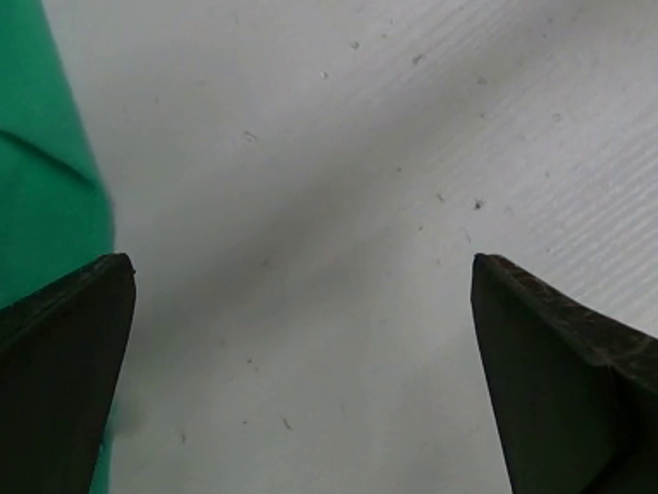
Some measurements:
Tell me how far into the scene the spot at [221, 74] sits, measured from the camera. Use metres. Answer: 0.212 m
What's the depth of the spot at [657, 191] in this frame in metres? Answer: 0.189 m
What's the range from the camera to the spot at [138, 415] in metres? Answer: 0.205 m
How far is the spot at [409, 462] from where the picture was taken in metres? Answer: 0.192 m
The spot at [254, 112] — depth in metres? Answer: 0.209 m
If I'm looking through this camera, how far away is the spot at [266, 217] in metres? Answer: 0.205 m
